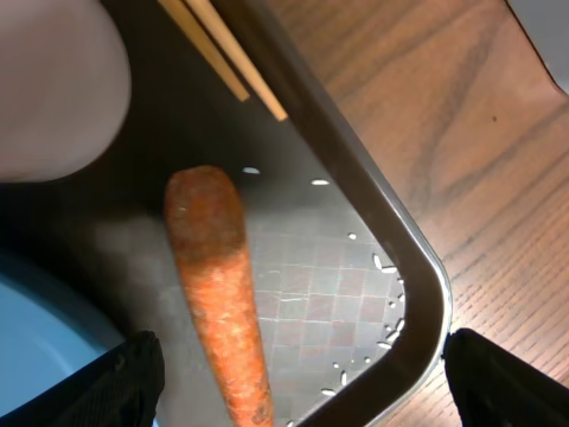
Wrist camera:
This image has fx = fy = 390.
From the camera, how far is pixel (x=467, y=295)?
About 183 millimeters
Which one is farther, camera-wise: pixel (x=515, y=178) or pixel (x=72, y=397)?
Pixel (x=515, y=178)
Pixel (x=494, y=180) — depth?
About 173 millimeters
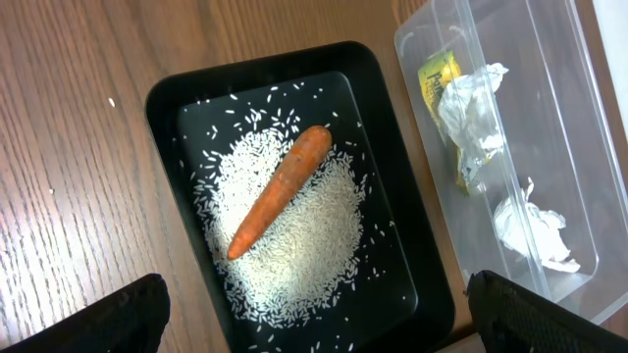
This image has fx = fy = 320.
From the camera, how far is pixel (x=492, y=196)?
About 269 millimeters
Which one is farther, camera-wise: pixel (x=566, y=239) or pixel (x=101, y=61)?
Pixel (x=566, y=239)
Pixel (x=375, y=262) — depth?
About 301 millimeters
